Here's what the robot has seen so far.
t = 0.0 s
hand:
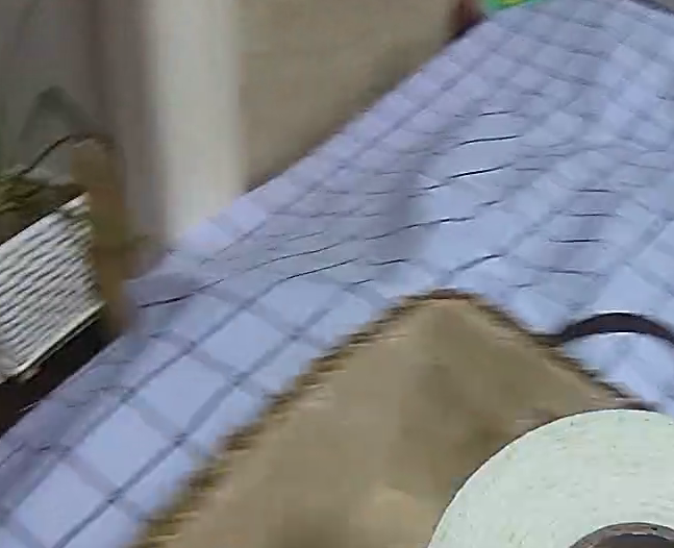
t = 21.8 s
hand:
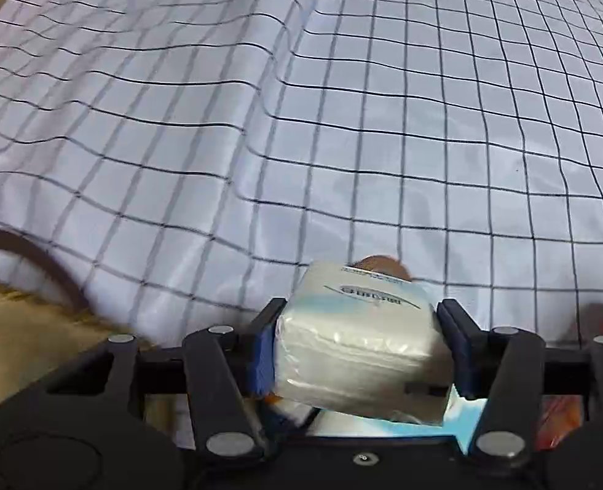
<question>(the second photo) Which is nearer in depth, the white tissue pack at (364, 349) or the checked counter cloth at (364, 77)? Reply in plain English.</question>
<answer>Looking at the white tissue pack at (364, 349) and the checked counter cloth at (364, 77), the camera sits closer to the white tissue pack.</answer>
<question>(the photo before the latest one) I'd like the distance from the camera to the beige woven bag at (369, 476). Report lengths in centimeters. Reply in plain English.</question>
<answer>The beige woven bag at (369, 476) has a depth from the camera of 31.0 cm.</answer>
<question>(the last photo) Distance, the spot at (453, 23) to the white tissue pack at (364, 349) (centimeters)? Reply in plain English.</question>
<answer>A string stretched from the spot at (453, 23) to the white tissue pack at (364, 349) would measure 42.7 cm.</answer>
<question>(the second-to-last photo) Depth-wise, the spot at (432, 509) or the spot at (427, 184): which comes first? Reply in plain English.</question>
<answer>Between the spot at (427, 184) and the spot at (432, 509), the nearer to the camera turns out to be the spot at (432, 509).</answer>
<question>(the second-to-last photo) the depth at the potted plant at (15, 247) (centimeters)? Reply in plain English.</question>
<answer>Measured from the camera, the potted plant at (15, 247) is 55.2 cm away.</answer>
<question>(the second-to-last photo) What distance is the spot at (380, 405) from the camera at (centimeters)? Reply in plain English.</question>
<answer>The depth of the spot at (380, 405) is 29.1 cm.</answer>
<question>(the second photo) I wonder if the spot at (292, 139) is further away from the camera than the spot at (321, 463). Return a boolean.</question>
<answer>true</answer>
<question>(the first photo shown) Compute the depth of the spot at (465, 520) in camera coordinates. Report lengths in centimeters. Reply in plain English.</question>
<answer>The spot at (465, 520) is at a depth of 13.7 cm.</answer>
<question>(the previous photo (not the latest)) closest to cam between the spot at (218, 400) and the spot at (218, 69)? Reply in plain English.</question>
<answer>Of the spot at (218, 400) and the spot at (218, 69), the lower depth value goes to the spot at (218, 400).</answer>
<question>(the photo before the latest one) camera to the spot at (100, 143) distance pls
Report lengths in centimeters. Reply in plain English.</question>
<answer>The estimated depth of the spot at (100, 143) from the camera is 56.7 cm.</answer>
